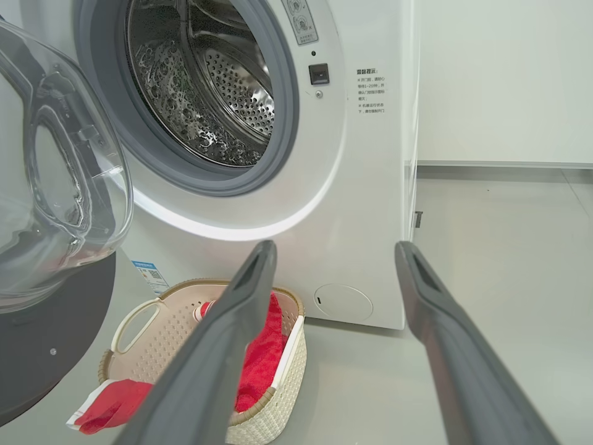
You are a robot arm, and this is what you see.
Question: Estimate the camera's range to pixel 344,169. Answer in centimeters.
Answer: 38.7

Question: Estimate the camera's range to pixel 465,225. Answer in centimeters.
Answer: 79.6

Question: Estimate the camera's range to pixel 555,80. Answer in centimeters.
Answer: 71.2

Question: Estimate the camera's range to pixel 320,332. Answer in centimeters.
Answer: 60.5

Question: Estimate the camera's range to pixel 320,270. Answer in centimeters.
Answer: 50.9

